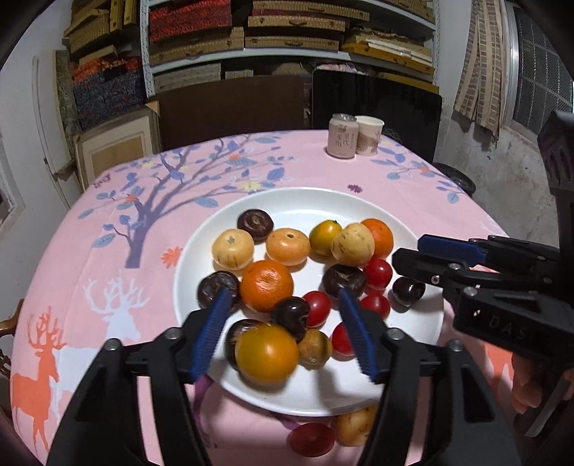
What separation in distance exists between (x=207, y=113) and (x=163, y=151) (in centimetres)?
32.9

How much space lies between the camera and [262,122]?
1.115 metres

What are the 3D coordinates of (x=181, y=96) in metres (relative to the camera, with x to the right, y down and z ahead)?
(-0.555, -0.755, 0.927)

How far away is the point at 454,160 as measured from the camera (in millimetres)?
1184

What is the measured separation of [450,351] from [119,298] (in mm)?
285

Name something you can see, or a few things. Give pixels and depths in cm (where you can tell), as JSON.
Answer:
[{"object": "pale yellow fruit", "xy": [355, 427]}, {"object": "white plate", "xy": [412, 322], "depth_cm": 16.7}, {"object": "yellow-orange fruit", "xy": [267, 353], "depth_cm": 11.5}, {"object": "cloth", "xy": [251, 436]}]

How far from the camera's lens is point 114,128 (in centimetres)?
86.6

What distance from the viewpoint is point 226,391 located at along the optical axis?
139 millimetres

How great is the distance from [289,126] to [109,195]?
3.468 ft

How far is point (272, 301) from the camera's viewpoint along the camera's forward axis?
16.4 centimetres

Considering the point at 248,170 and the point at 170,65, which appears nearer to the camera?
the point at 248,170

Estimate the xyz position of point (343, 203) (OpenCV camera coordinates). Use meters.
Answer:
(0.077, -0.043, 0.276)

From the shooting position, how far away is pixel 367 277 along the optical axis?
0.191 m

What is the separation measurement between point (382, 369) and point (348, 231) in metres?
0.131

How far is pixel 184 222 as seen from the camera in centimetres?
28.6

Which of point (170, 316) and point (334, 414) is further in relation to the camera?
point (170, 316)

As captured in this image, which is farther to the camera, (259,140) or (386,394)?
(259,140)

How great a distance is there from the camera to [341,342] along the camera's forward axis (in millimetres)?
146
